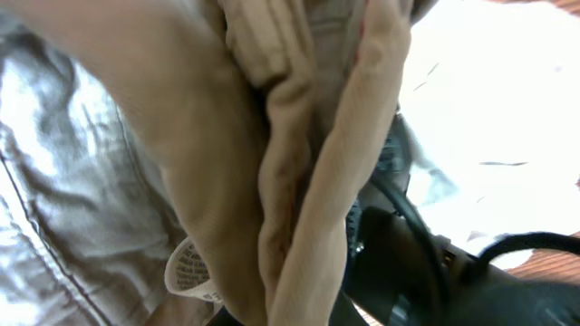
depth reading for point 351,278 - 156 mm
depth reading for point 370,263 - 152 mm
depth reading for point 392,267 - 147 mm
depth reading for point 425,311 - 134 mm
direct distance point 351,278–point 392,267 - 23 mm
